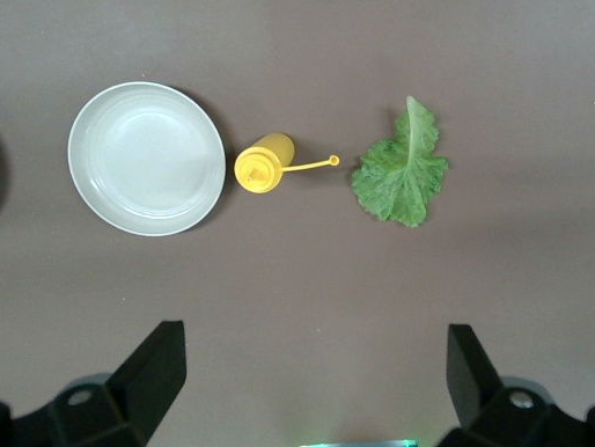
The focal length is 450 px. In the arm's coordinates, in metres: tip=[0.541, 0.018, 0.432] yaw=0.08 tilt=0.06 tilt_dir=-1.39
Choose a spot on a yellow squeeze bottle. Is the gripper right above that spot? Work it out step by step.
Yellow squeeze bottle: at (261, 166)
Spot straight below the gripper: (335, 163)
Gap right in the image ≈ -0.071 m
Gap up in the image ≈ 0.016 m
Image right, in the arm's axes = (cos(yaw), sin(yaw)) = (cos(0.08), sin(0.08)) = (0.997, 0.080)
Image up, in the arm's axes = (-sin(yaw), cos(yaw)) = (-0.080, 0.997)
Move = gap right × image right + gap up × image up = -0.071 × (0.997, 0.080) + 0.016 × (-0.080, 0.997) = (-0.072, 0.010) m
Target = tip + move = (0.541, 0.018) + (-0.072, 0.010) = (0.469, 0.028) m
Distance to move = √((-0.072)² + 0.010²) = 0.073 m
Lined up (within 0.02 m)? 0.073 ≥ 0.02, so no
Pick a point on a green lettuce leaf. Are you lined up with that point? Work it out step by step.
Green lettuce leaf: at (397, 177)
Spot straight below the gripper: (335, 163)
Gap right in the image ≈ 0.078 m
Gap up in the image ≈ -0.024 m
Image right, in the arm's axes = (cos(yaw), sin(yaw)) = (cos(0.08), sin(0.08)) = (0.997, 0.080)
Image up, in the arm's axes = (-sin(yaw), cos(yaw)) = (-0.080, 0.997)
Move = gap right × image right + gap up × image up = 0.078 × (0.997, 0.080) + (-0.024) × (-0.080, 0.997) = (0.080, -0.018) m
Target = tip + move = (0.541, 0.018) + (0.080, -0.018) = (0.621, 0.000) m
Distance to move = √(0.080² + (-0.018)²) = 0.082 m
Lined up (within 0.02 m)? 0.082 ≥ 0.02, so no
